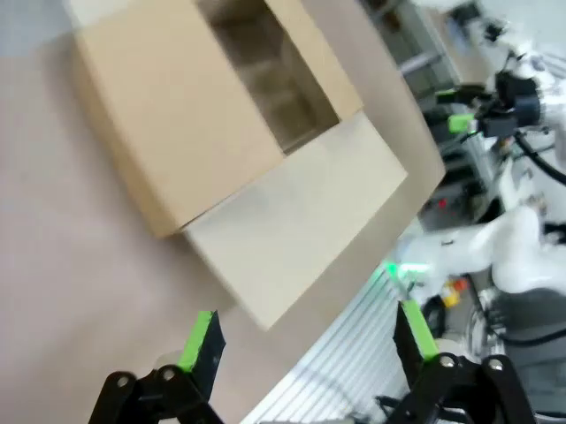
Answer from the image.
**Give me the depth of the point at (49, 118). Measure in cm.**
30.7 cm from the camera.

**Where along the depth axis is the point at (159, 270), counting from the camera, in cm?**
37.4 cm, roughly.

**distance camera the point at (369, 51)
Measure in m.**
Its depth is about 0.769 m.

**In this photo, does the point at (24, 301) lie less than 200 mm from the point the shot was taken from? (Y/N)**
N

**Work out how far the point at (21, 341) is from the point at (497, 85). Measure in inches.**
About 28.7 in.

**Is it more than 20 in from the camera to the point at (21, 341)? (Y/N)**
N

